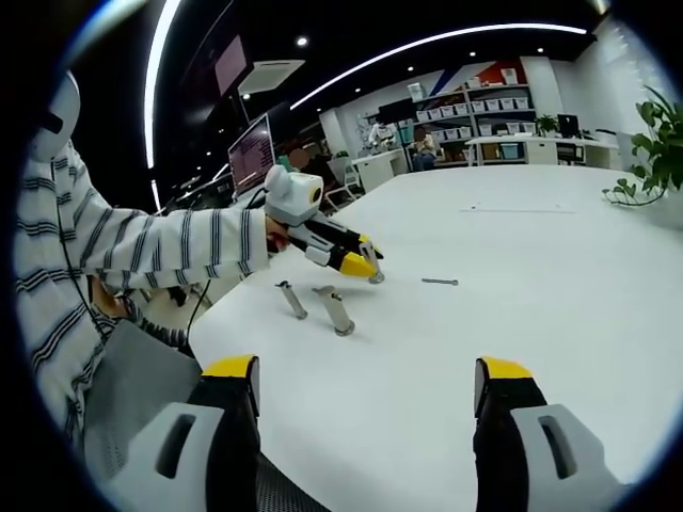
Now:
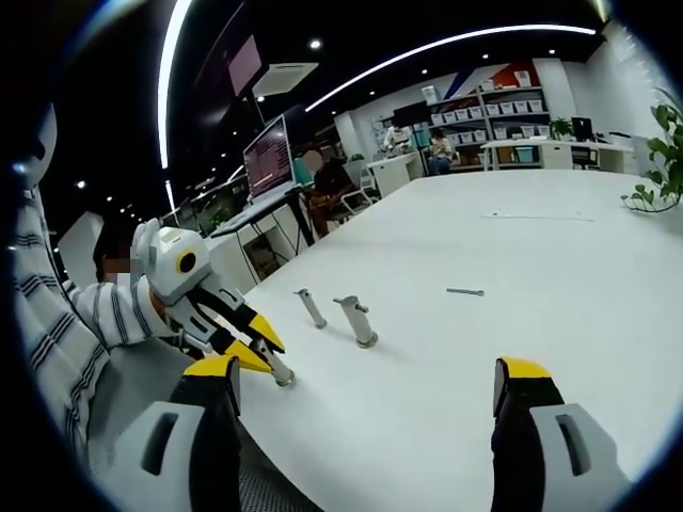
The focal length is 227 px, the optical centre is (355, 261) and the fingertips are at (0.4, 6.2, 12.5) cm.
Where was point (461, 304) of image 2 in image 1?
[437, 294]
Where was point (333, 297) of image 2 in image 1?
[312, 286]
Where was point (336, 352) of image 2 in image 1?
[314, 341]
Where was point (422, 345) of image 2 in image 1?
[397, 332]
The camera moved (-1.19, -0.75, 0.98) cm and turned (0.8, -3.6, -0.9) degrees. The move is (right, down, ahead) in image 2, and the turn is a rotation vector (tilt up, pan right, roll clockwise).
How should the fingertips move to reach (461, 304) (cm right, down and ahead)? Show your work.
In image 1: (437, 294)
Lens distortion: small
Without the rotation = (437, 294) rotated by (-0.8, 3.6, 0.9) degrees = (453, 300)
Parallax in x = 453 - 461 = -8 px, too small to triangulate
Depth by eye ≈ 26.0 cm
Right of the camera ≈ 13.3 cm
Down from the camera ≈ 5.4 cm
From the fingertips = (right, down, depth) - fingertips = (13.3, 5.4, 26.0) - (0.4, 6.2, 12.5) = (12.9, -0.8, 13.5) cm
Between the fingers? no
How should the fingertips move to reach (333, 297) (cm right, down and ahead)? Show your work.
In image 1: (312, 286)
Lens distortion: small
Without the rotation = (312, 286) rotated by (-0.8, 3.6, 0.9) degrees = (326, 288)
Parallax in y = 288 - 297 = -9 px, too small to triangulate
Depth by eye ≈ 37.8 cm
Right of the camera = (x - centre x) · depth / focal length = (333 - 355) · 37.8 / 227 = -3.7 cm
Down from the camera = (y - centre y) · depth / focal length = (297 - 261) · 37.8 / 227 = 6.0 cm
From the fingertips = (right, down, depth) - fingertips = (-3.7, 6.0, 37.8) - (0.4, 6.2, 12.5) = (-4.1, -0.2, 25.3) cm
Between the fingers? no
